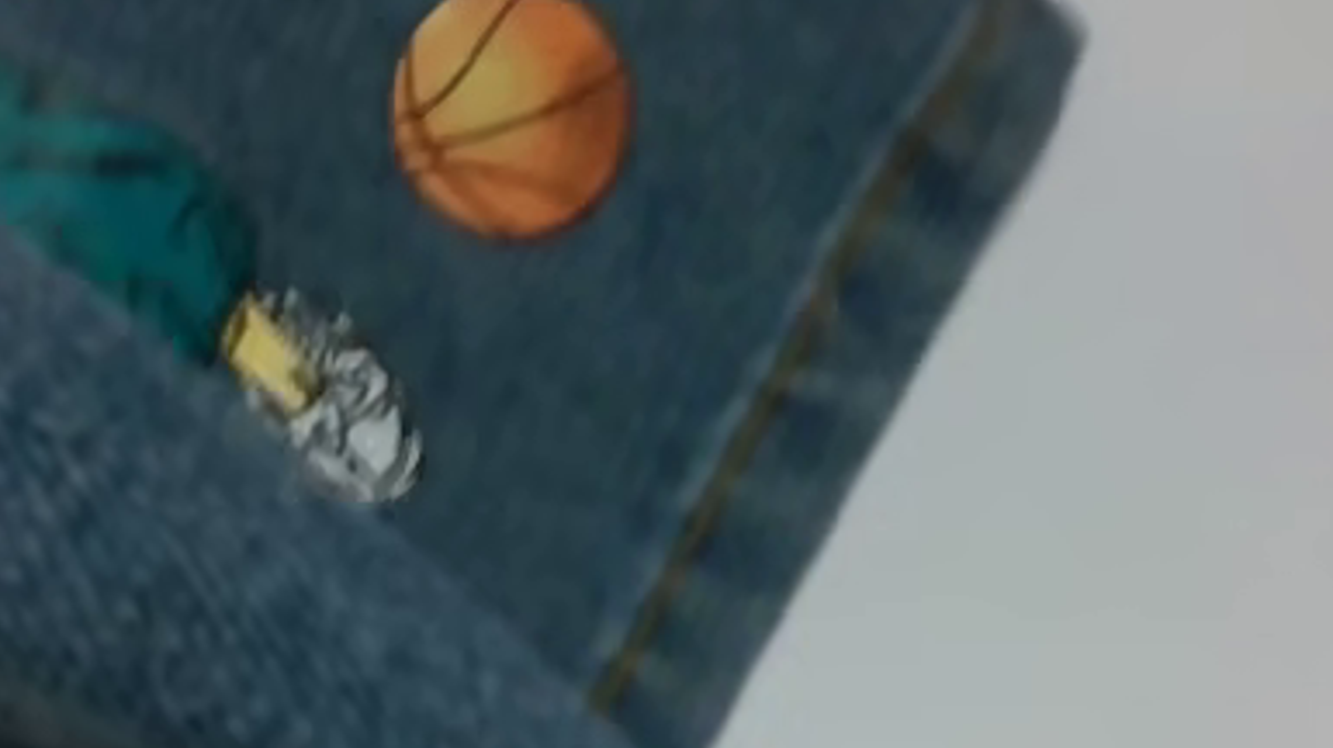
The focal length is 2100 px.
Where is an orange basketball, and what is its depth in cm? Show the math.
Position in the image: (514, 109)
Edge pixels: (392, 110), (631, 110)
Size in pixels = 631 - 392 = 239 px
Actual size: about 2.8 cm
Distance = focal length * actual size / size in pixels = 2100 * 2.8 / 239 = 24.6 cm
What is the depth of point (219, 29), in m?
0.23
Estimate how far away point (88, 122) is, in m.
0.22
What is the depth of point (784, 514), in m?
0.26
